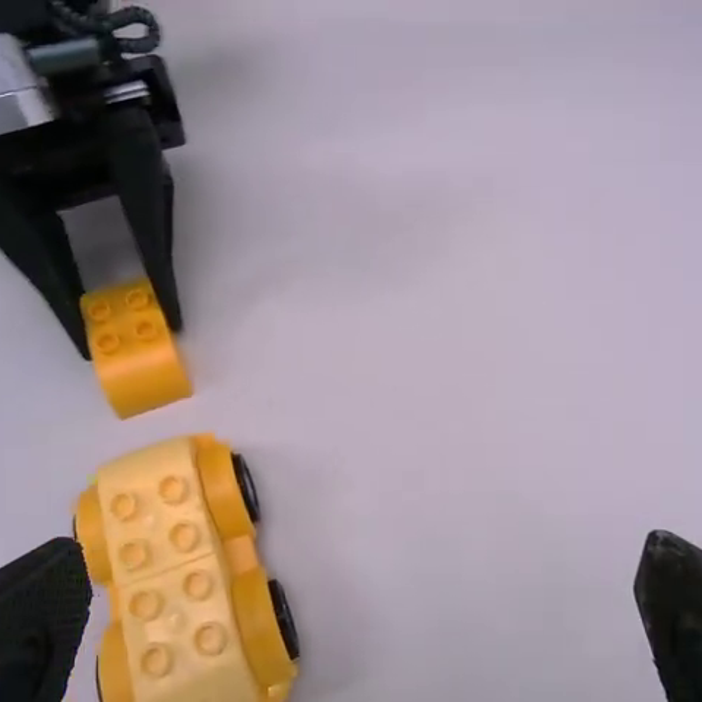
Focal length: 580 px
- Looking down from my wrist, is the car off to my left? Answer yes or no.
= yes
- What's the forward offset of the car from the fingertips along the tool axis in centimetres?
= 5.7
